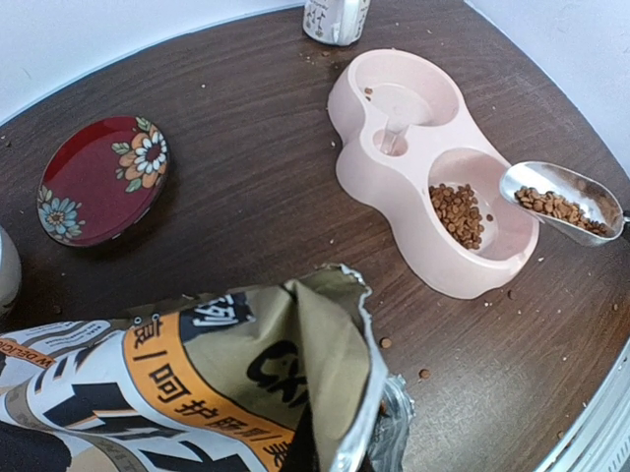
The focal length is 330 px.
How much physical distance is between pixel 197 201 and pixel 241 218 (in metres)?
0.05

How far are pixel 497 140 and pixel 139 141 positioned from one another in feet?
1.45

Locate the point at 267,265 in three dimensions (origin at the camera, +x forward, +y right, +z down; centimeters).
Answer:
(28.7, -4.9, 1.7)

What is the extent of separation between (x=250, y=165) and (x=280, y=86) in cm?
12.5

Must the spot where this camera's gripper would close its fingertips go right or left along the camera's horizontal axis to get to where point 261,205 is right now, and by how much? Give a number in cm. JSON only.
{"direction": "left", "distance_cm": 5.9}

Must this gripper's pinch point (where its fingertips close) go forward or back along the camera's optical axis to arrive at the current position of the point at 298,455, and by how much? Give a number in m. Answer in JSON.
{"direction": "back", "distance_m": 0.029}

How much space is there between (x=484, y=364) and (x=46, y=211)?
1.517 feet

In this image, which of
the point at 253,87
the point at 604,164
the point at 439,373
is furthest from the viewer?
the point at 604,164

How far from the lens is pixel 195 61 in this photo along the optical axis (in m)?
0.37

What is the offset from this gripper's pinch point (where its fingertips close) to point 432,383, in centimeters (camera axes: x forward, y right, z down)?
(17.3, 9.6, 6.9)

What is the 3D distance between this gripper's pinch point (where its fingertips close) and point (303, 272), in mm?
198

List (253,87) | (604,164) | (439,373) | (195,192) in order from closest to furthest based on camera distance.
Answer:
(439,373)
(195,192)
(253,87)
(604,164)

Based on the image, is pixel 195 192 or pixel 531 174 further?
pixel 195 192

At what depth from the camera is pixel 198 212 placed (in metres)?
0.30

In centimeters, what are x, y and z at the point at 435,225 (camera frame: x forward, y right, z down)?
(26.4, 9.3, -1.7)

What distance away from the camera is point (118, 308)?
25.2cm

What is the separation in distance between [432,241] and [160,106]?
335mm

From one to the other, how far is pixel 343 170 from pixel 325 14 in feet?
0.77

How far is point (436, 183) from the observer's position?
13.24 inches

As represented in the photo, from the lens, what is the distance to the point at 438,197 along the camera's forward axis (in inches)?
12.89

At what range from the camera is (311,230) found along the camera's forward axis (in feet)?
1.00

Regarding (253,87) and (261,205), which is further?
(253,87)

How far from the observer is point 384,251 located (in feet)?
1.00

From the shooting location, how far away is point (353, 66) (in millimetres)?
328

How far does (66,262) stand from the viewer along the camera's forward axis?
25.8 centimetres

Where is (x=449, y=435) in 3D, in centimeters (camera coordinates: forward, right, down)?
(24.9, 11.3, 17.0)
